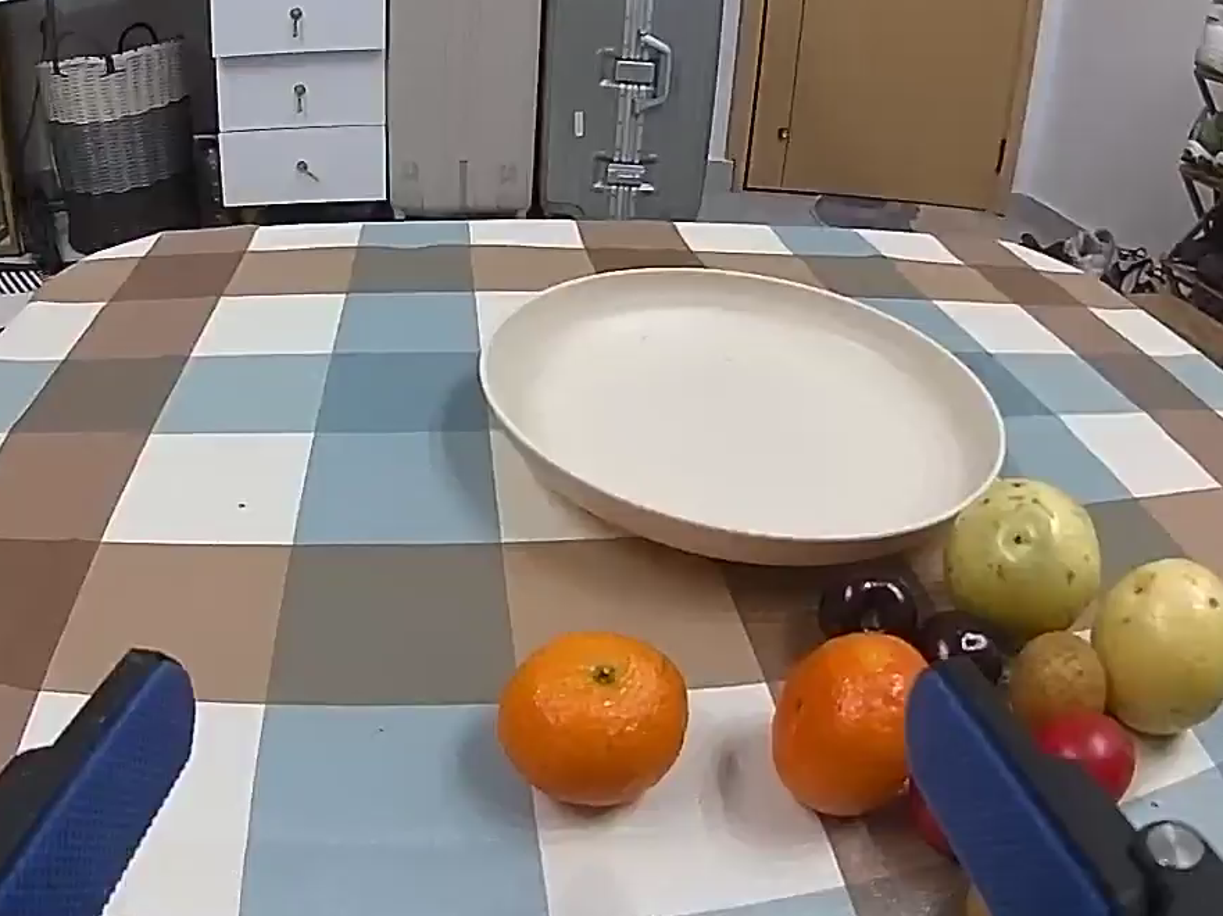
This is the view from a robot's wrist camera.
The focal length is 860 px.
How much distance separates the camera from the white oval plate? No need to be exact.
0.33 m
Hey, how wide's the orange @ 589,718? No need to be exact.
0.04 m
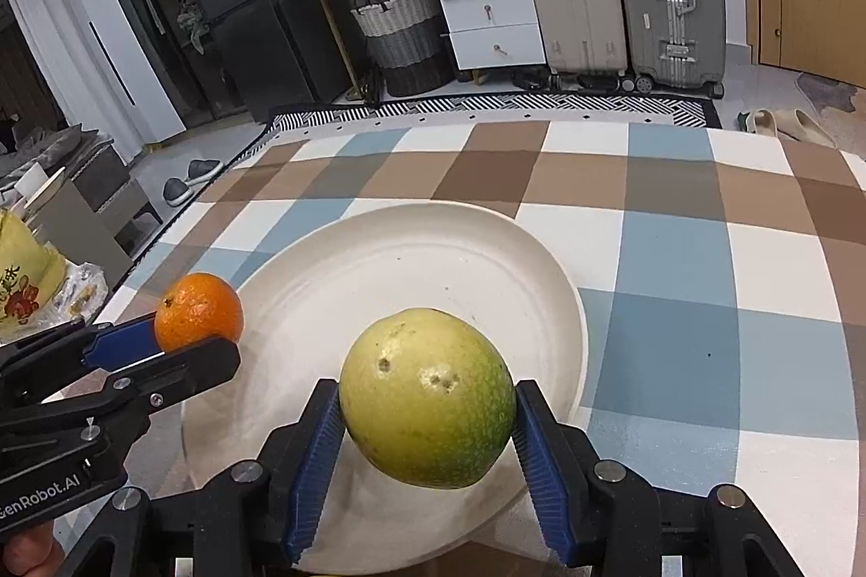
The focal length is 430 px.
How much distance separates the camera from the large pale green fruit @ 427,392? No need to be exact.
0.10 m
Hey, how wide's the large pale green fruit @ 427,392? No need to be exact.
0.05 m
